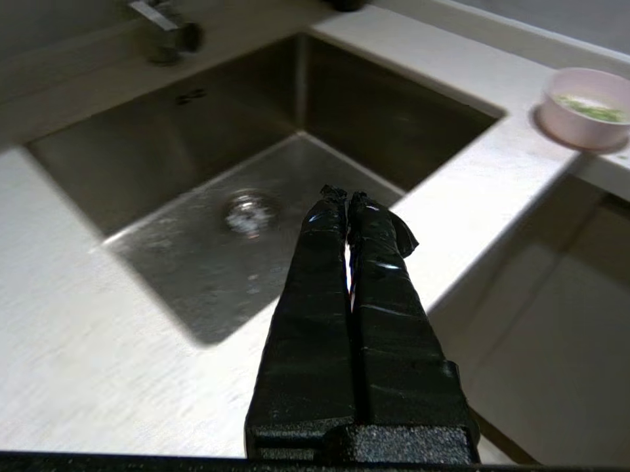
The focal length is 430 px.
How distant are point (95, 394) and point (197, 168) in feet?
1.659

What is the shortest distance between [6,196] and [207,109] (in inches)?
13.81

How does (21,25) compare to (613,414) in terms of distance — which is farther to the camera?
(613,414)

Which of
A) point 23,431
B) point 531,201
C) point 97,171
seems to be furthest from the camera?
point 97,171

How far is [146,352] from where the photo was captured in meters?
0.320

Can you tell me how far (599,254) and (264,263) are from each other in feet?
1.561

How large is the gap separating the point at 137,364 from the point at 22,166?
297 mm

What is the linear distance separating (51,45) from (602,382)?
1.001 m

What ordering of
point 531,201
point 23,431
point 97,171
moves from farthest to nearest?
point 97,171 > point 531,201 > point 23,431

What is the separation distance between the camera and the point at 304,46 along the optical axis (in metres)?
0.739

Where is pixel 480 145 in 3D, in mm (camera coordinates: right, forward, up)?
(199, 522, 109)

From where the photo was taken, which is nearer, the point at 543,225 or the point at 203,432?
the point at 203,432

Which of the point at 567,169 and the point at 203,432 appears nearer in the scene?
the point at 203,432

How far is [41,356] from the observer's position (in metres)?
0.315

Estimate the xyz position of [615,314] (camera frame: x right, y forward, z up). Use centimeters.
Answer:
(44.0, 63.2, -11.6)

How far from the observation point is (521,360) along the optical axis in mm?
830

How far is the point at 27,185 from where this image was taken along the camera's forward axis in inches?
17.25

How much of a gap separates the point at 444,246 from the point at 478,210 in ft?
0.219

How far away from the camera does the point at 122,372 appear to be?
1.011 feet

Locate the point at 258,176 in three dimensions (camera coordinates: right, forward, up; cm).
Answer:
(-10.5, 78.8, 11.0)

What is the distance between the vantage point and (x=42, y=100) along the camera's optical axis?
56.0 centimetres

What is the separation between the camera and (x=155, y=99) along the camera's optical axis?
0.621 m

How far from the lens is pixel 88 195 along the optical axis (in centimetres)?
61.3
